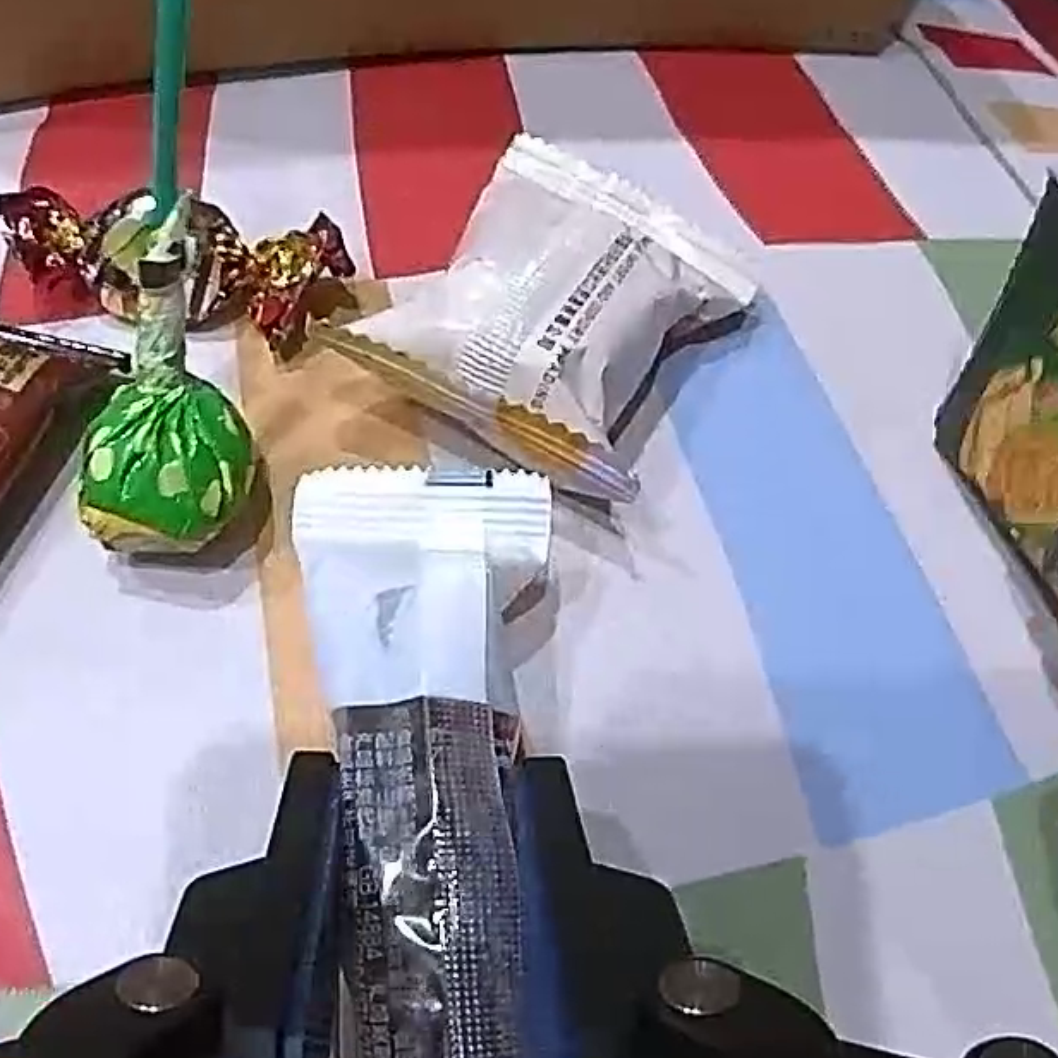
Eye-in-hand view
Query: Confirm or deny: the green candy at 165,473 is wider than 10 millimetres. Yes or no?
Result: Yes.
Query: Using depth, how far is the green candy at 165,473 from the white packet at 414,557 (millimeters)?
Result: 35 millimetres.
